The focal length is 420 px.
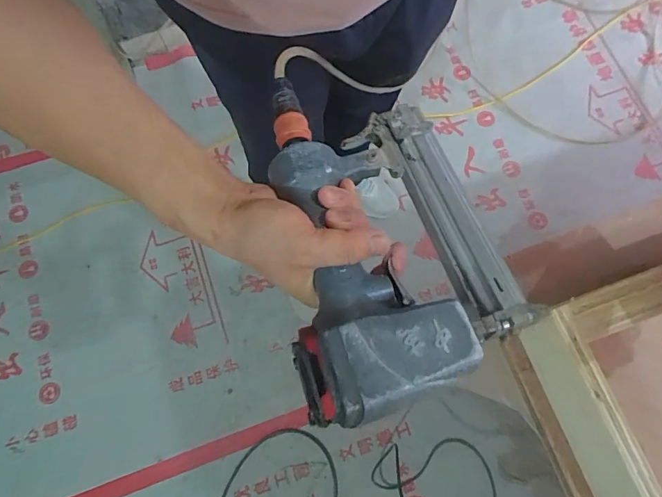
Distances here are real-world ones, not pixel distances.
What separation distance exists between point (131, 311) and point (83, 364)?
165 mm

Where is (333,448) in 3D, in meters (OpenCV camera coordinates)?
(0.006, 0.488, 1.022)

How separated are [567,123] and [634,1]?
0.473 metres

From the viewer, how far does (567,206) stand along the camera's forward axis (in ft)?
3.861

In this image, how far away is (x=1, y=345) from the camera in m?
1.044

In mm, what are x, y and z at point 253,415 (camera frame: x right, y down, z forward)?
(-190, 408, 1031)

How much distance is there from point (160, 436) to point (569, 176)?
130.7 centimetres

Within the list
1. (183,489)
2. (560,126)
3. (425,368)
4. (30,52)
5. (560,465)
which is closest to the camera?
(425,368)

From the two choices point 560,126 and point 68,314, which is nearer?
point 68,314

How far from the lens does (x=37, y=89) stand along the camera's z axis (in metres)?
0.275

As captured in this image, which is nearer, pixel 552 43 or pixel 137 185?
pixel 137 185

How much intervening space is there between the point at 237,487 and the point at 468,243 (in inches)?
37.44

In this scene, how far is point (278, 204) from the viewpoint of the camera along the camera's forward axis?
27.6 cm

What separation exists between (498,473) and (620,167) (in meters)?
0.916

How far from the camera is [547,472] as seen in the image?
98.1cm

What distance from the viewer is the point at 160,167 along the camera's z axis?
0.287 m

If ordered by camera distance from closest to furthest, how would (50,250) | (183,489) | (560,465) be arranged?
1. (560,465)
2. (183,489)
3. (50,250)

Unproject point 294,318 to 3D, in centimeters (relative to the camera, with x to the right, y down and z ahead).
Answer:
(-9.5, 18.3, 109.4)

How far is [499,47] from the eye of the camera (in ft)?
4.311

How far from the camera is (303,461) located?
1.013 m

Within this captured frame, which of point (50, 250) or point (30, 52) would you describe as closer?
point (30, 52)

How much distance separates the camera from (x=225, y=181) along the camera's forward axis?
30.2cm

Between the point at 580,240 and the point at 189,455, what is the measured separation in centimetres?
100.3
